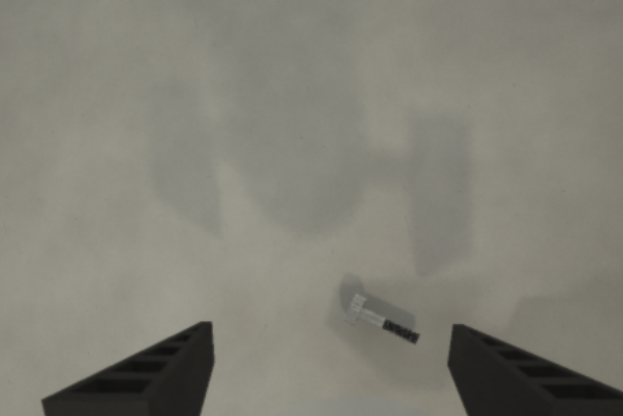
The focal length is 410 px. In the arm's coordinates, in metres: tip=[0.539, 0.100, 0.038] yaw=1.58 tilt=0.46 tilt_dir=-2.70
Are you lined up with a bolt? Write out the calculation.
Bolt: at (376, 320)
Spot straight below the gripper: (345, 332)
Gap right in the picture ≈ 0.015 m
Gap up in the picture ≈ 0.007 m
Picture right, in the arm's axes = (cos(yaw), sin(yaw)) = (cos(1.58), sin(1.58)) = (-0.009, 1.000)
Picture up, in the arm's axes = (-sin(yaw), cos(yaw)) = (-1.000, -0.009)
Move = gap right × picture right + gap up × picture up = 0.015 × (-0.009, 1.000) + 0.007 × (-1.000, -0.009) = (-0.007, 0.015) m
New position = tip + move = (0.539, 0.100) + (-0.007, 0.015) = (0.532, 0.115) m
Length of the move = √((-0.007)² + 0.015²) = 0.017 m
Lined up (within 0.02 m)? 0.017 < 0.02, so yes
